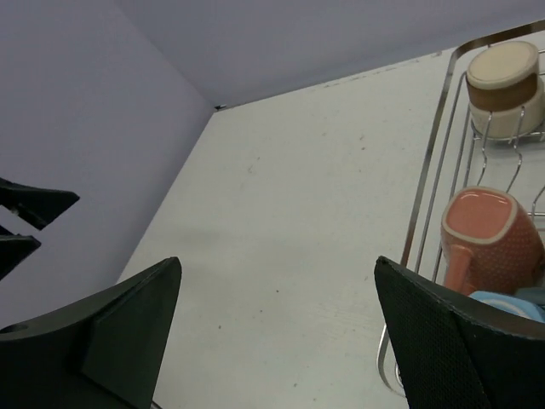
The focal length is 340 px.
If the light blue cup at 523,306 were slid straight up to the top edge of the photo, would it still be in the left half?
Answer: no
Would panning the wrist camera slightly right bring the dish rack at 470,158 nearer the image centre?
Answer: yes
